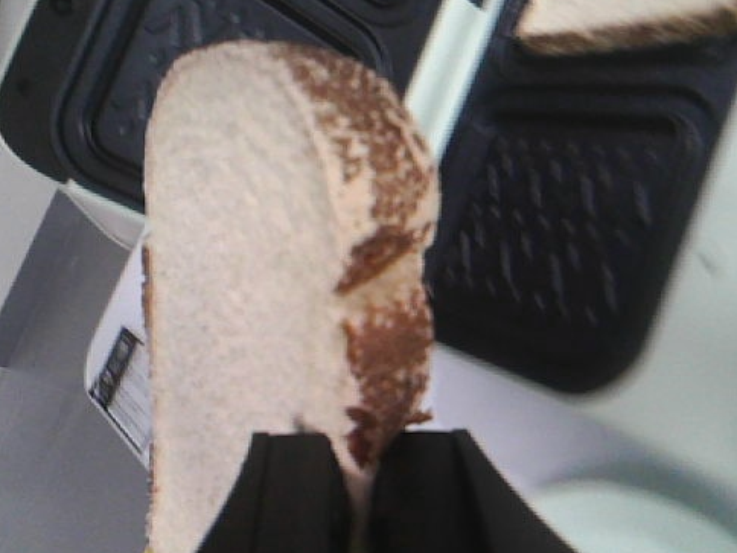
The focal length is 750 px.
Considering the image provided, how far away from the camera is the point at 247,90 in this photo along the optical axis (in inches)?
4.75

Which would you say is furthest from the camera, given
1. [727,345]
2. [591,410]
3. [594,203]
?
[594,203]

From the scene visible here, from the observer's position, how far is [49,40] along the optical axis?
12.97 inches

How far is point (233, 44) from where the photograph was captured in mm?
128

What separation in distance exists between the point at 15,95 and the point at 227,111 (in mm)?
244

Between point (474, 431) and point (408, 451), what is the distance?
27.9cm

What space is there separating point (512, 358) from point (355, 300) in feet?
0.68

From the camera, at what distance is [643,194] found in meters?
0.29

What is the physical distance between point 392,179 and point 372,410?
3.3 centimetres

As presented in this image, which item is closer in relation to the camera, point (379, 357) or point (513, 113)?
point (379, 357)

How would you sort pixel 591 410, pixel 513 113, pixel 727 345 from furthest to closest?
pixel 513 113 > pixel 591 410 > pixel 727 345

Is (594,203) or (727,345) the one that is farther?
(594,203)

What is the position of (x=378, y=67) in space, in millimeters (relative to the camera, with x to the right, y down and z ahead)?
(5, -105, 380)

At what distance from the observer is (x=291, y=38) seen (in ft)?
1.19

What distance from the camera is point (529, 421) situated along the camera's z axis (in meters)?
0.36

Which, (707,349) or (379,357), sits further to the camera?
(707,349)

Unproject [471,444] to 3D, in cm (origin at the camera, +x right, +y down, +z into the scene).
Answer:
(1.4, 2.4, 10.6)

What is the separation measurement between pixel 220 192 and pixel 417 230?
44 mm

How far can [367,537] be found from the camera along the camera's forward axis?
103 millimetres

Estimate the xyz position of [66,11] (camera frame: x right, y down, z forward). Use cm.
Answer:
(-13.3, -11.6, 33.0)

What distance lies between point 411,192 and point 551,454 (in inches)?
10.43

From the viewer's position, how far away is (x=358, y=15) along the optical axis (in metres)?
0.37

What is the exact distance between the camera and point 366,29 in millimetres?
376
